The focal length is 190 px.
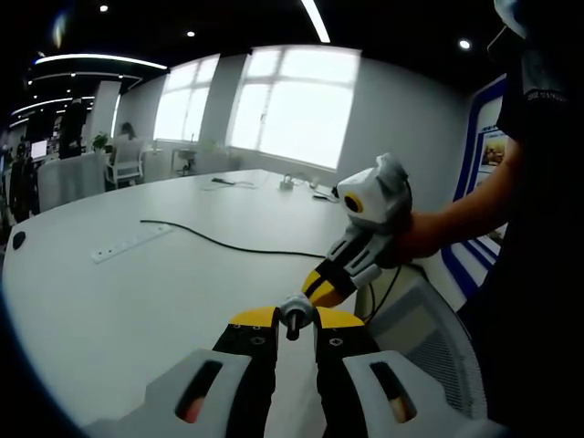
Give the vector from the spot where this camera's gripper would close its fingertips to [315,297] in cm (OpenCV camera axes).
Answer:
(1.9, 2.7, 9.2)

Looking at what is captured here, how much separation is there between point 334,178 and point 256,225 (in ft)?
5.982

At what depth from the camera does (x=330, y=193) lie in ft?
5.535

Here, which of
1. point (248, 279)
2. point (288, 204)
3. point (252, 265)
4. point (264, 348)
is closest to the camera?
point (264, 348)

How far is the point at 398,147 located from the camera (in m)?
1.922

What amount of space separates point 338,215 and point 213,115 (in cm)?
291.7

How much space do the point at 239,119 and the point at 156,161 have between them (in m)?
1.715

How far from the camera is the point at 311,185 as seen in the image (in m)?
1.769

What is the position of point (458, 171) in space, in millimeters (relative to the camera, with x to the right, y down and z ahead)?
(1971, -613, 1667)

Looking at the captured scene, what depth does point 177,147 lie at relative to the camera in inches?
122.47

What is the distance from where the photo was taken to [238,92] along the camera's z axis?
250.7 centimetres

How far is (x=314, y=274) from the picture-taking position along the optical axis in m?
0.240

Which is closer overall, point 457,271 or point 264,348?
point 264,348

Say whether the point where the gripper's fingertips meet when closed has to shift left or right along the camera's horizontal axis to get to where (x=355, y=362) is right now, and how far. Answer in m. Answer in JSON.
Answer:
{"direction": "right", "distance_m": 0.018}

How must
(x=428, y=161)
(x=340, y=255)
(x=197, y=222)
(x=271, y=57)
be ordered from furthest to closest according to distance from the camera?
(x=271, y=57) > (x=428, y=161) > (x=197, y=222) > (x=340, y=255)

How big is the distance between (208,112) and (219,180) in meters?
2.383

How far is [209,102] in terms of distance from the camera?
270.3 centimetres

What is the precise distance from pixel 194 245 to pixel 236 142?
2712 millimetres

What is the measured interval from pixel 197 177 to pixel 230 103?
2081 mm

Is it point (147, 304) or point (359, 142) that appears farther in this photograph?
point (359, 142)

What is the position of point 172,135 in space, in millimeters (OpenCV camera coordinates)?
(-2631, -1834, 3203)

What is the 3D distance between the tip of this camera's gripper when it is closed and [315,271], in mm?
130

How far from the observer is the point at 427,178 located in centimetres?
186.3

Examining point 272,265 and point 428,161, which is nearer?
point 272,265

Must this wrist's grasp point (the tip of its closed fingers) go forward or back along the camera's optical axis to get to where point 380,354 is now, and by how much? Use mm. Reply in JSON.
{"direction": "back", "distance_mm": 58}

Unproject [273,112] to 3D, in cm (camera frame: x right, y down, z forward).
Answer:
(-32.0, -155.2, 243.4)

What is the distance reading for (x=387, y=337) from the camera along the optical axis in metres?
0.281
